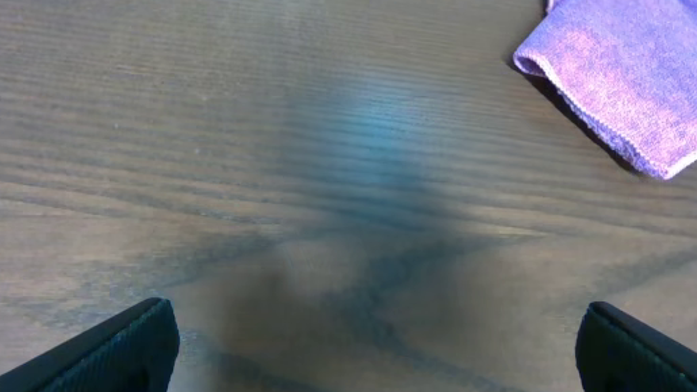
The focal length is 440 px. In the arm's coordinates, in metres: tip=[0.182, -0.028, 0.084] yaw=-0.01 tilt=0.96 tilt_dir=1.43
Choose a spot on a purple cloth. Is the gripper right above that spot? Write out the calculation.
Purple cloth: pixel (627, 45)
Spot straight below the gripper: (326, 359)
Gap right in the picture ≈ 0.167 m
Gap up in the picture ≈ 0.174 m
Picture right, in the arm's axes = (cos(yaw), sin(yaw)) = (cos(-0.01), sin(-0.01)) = (1.000, -0.010)
Picture up, in the arm's axes = (-sin(yaw), cos(yaw)) = (0.010, 1.000)
Move = gap right · picture right + gap up · picture up = 0.167 · (1.000, -0.010) + 0.174 · (0.010, 1.000) = (0.169, 0.172) m
Target = tip + move = (0.182, -0.028) + (0.169, 0.172) = (0.351, 0.144) m
Length of the move = √(0.169² + 0.172²) = 0.241 m
Lined up (within 0.02 m)? 0.241 ≥ 0.02, so no
